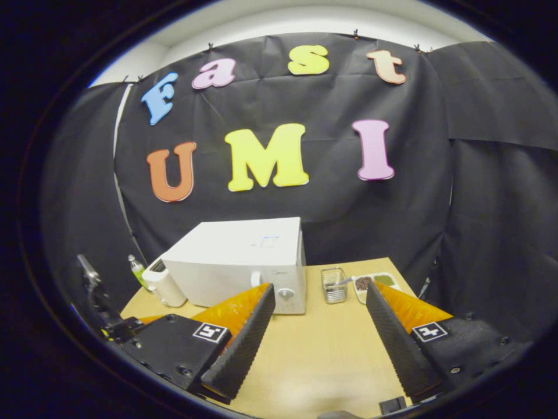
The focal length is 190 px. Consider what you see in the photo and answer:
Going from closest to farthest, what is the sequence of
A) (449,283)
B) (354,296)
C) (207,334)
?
1. (207,334)
2. (354,296)
3. (449,283)

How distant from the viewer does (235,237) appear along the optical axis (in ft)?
1.97

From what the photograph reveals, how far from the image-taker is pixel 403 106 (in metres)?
0.57

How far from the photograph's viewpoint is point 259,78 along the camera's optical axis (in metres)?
0.66

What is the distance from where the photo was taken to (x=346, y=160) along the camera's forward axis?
735 millimetres

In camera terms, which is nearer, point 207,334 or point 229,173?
point 207,334

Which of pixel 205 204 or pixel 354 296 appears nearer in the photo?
pixel 354 296

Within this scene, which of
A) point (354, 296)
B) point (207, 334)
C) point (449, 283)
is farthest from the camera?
point (449, 283)

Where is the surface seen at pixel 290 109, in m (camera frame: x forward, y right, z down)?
(0.705, 0.031, -0.497)

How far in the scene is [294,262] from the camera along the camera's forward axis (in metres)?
0.42

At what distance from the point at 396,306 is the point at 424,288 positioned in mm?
1360

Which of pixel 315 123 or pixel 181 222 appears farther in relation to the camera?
pixel 181 222

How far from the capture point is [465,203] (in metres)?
0.54

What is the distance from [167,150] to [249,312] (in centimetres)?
94.7

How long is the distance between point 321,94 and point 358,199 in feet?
1.90

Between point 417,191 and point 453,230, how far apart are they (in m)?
0.35

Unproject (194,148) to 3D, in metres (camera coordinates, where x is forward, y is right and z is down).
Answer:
(0.757, -0.407, -0.318)

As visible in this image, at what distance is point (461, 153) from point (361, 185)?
572mm

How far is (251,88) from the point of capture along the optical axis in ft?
2.23

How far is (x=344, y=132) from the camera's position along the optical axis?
0.70 meters

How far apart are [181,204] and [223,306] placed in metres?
0.88

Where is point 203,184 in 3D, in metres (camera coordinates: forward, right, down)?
(0.808, -0.358, -0.132)

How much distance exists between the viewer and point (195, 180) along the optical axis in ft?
2.63
